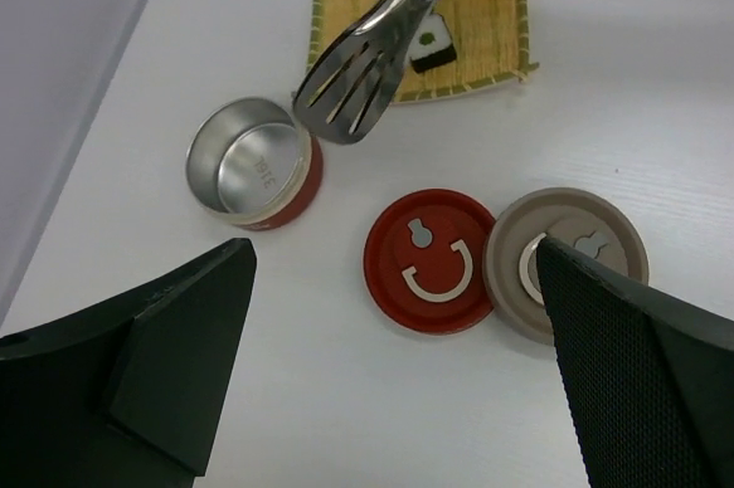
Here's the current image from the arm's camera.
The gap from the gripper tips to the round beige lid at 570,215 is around 0.255m.
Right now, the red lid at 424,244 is 0.248m from the gripper tips.
